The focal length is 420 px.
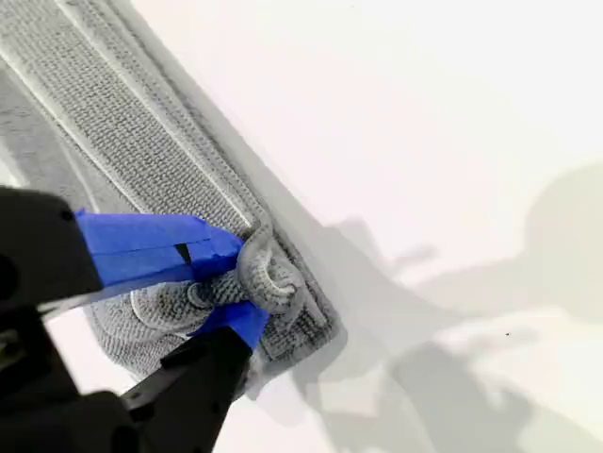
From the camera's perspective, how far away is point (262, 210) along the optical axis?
15.4 cm

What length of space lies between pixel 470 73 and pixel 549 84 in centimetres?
2.2

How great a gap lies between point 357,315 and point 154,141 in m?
0.097

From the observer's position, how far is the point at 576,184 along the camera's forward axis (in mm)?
127

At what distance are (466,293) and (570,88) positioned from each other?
7.0 centimetres

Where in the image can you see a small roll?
(268, 278)

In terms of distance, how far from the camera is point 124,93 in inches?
5.73

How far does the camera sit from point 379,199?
148 millimetres

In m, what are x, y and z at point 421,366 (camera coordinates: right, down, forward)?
(0.044, 0.053, 0.161)

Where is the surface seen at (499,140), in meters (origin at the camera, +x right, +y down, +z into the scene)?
(0.059, -0.026, 0.130)

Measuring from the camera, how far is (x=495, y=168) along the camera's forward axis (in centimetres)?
13.3

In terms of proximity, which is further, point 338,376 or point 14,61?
point 338,376

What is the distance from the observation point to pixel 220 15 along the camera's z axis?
0.487ft

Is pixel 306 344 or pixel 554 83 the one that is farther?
pixel 306 344

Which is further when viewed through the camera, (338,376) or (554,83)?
(338,376)

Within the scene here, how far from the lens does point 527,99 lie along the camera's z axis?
0.125 meters

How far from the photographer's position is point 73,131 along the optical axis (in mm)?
145

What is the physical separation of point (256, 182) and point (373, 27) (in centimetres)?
6.6
